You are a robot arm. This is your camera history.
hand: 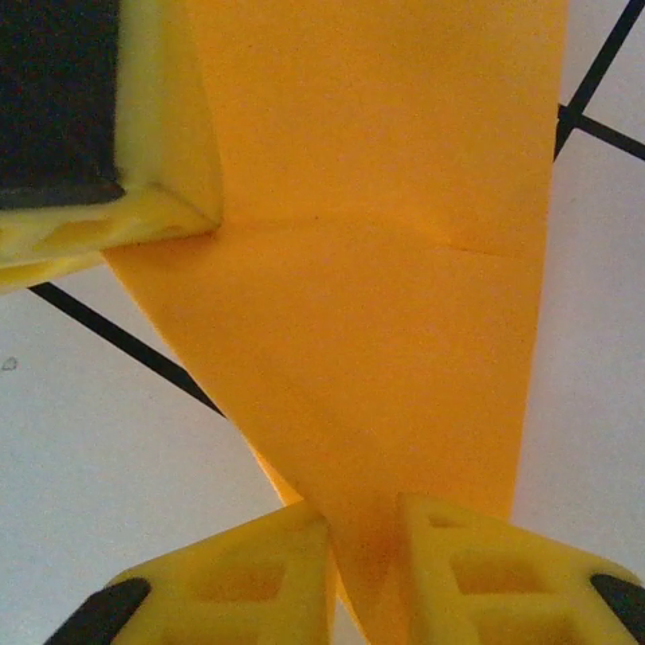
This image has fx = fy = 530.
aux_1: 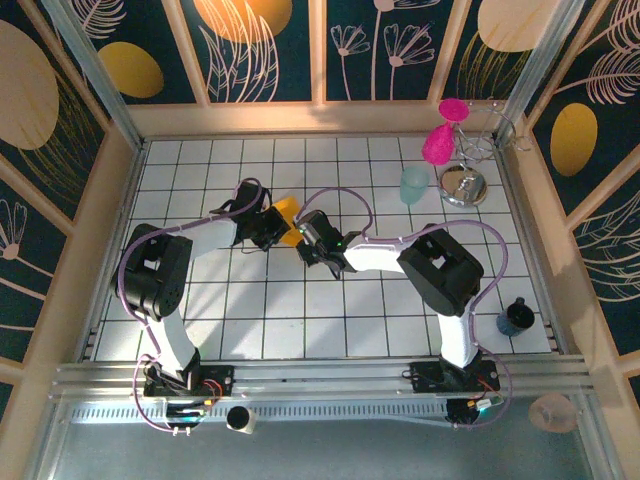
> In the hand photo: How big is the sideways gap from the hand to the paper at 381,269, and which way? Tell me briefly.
0.4 cm right.
